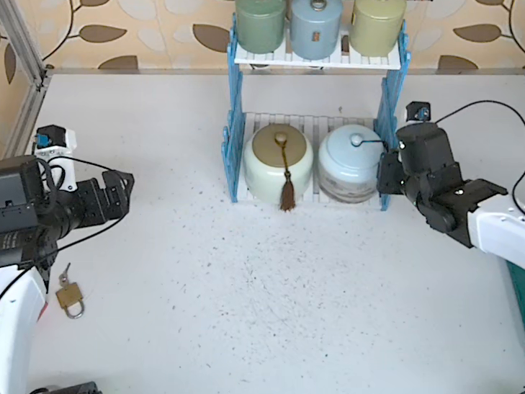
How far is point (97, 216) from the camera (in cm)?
72.1
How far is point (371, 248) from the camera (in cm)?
95.5
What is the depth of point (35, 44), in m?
1.216
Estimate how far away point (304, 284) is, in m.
0.914
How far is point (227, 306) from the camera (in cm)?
89.1
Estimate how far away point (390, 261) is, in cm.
94.5
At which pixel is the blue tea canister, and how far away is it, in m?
(315, 19), 0.810 m
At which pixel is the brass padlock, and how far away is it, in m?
(70, 296), 0.893 m
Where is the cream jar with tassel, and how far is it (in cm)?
(278, 157), 92.8 cm
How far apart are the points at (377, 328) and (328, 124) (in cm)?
41.7
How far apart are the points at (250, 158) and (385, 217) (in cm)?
28.2
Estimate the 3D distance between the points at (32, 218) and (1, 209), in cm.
3.5
